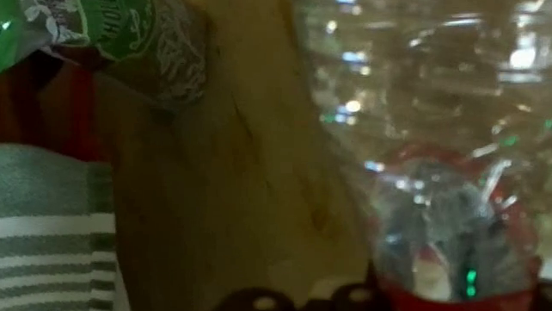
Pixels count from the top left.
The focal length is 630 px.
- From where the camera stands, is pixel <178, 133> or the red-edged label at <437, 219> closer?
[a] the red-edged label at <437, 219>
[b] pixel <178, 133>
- a
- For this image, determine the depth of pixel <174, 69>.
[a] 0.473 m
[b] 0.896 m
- a
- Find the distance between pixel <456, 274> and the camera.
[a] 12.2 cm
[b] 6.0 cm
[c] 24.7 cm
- a
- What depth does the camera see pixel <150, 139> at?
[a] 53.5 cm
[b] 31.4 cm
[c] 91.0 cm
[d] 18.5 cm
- a
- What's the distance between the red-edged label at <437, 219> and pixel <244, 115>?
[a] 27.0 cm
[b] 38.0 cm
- b
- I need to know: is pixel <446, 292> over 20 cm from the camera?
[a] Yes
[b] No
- b
